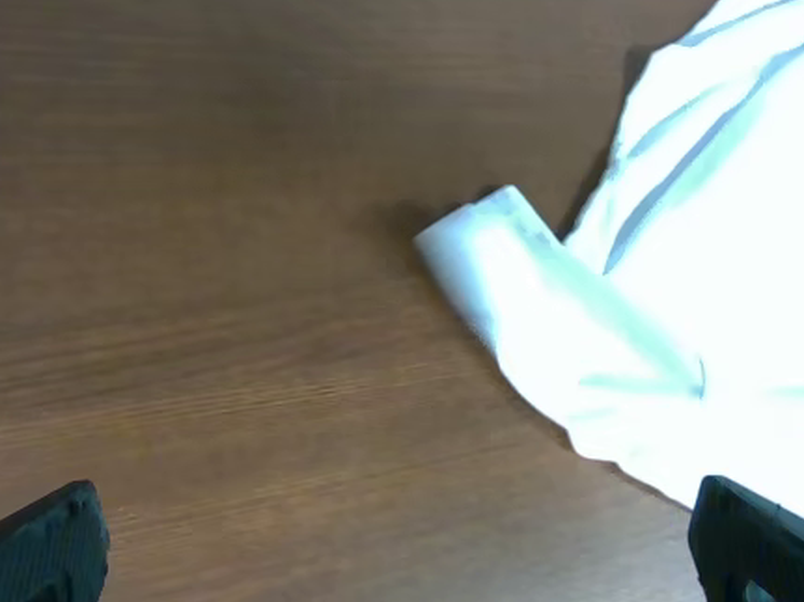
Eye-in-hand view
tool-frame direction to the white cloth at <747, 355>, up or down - down
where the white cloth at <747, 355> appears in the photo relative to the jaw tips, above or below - above
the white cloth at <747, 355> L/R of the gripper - right
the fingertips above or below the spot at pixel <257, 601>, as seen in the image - above
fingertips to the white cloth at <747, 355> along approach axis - 27.7 centimeters
